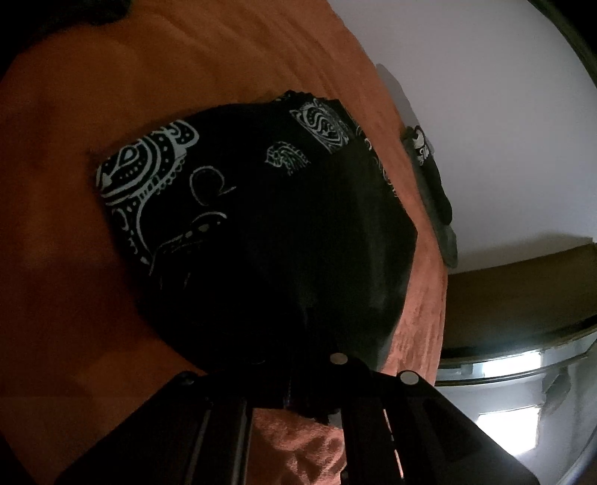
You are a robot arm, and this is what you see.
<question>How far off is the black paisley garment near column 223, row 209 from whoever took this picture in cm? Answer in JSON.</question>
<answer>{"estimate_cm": 11.3}</answer>
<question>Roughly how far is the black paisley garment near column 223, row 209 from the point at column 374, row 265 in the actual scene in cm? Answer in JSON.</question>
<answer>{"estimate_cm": 13.7}</answer>
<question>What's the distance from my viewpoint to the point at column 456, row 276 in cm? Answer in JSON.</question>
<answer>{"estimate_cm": 126.1}</answer>
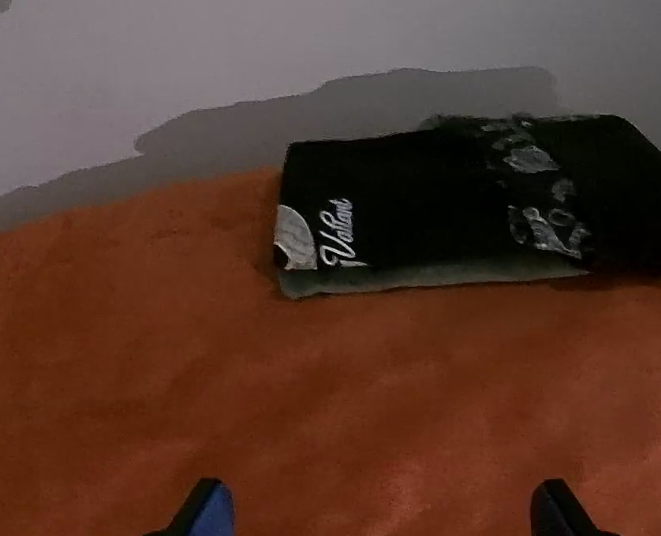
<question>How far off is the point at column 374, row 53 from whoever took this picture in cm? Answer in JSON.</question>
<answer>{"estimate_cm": 82.4}</answer>
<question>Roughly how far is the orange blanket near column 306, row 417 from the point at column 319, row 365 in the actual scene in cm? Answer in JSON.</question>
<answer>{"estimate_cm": 5.8}</answer>
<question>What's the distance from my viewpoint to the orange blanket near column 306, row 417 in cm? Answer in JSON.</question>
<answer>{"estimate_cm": 43.0}</answer>
